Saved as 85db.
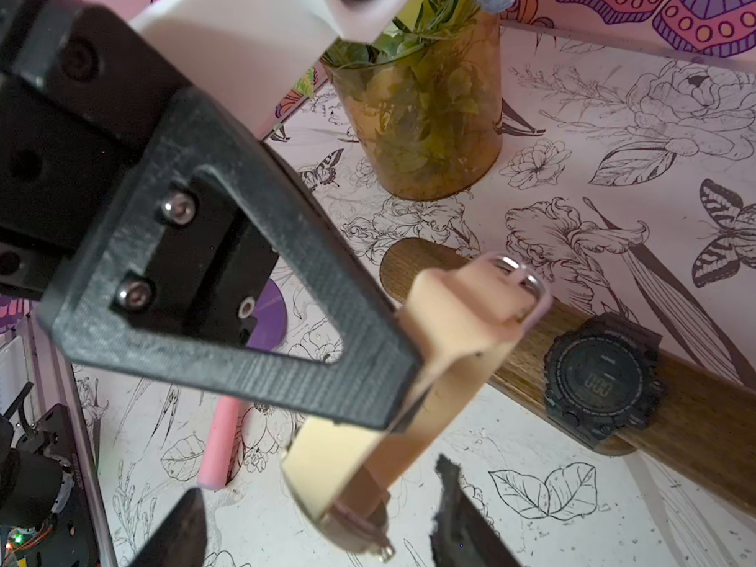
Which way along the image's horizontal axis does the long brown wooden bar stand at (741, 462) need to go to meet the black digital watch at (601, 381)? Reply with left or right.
Left.
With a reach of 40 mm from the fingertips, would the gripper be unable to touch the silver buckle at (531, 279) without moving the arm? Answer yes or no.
Yes.
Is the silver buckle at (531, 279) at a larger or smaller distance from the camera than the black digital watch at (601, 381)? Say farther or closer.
Closer.
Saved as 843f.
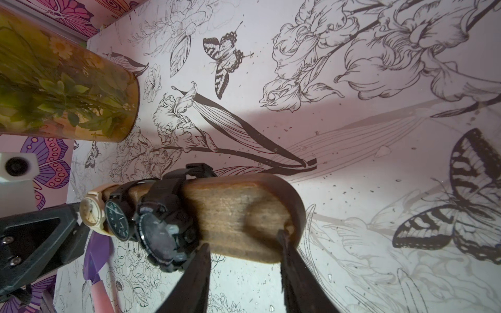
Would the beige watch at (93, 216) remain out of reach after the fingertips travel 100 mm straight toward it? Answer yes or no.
Yes.
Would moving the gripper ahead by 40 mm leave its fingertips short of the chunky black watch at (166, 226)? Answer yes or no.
No.
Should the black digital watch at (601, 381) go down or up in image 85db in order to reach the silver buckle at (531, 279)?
Up.
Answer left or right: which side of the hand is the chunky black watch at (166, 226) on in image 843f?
Left.
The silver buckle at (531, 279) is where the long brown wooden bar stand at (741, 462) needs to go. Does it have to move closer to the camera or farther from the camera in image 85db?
Closer.
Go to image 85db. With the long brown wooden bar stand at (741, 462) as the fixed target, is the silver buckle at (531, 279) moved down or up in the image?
Down.
